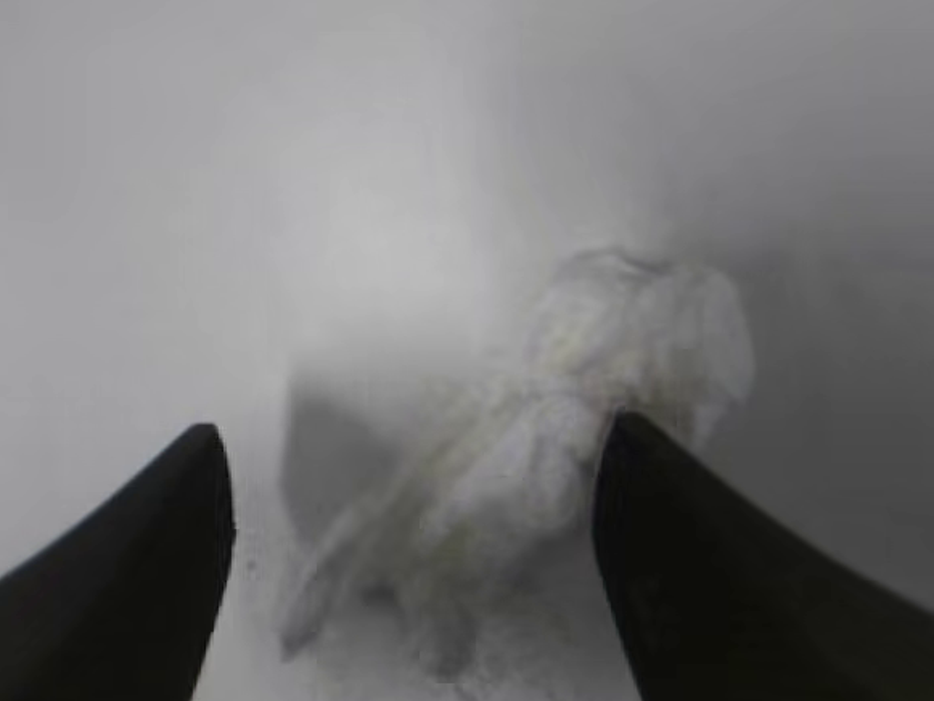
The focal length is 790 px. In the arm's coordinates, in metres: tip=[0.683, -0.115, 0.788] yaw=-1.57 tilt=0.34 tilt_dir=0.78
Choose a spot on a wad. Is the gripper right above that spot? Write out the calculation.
Wad: pixel (548, 444)
Where the gripper would land: (423, 470)
Gap right in the picture ≈ 0.019 m
Gap up in the picture ≈ 0.007 m
Picture right, in the arm's axes = (cos(yaw), sin(yaw)) = (cos(-1.57), sin(-1.57)) = (0.001, -1.000)
Picture up, in the arm's axes = (-sin(yaw), cos(yaw)) = (1.000, 0.001)
Move = gap right * picture right + gap up * picture up = 0.019 * (0.001, -1.000) + 0.007 * (1.000, 0.001) = (0.007, -0.019) m
Goal = tip + move = (0.683, -0.115) + (0.007, -0.019) = (0.690, -0.134) m
Length of the move = sqrt(0.007^2 + (-0.019)^2) = 0.02025 m
Lined up (within 0.02 m)? 0.02025 >= 0.02, so no
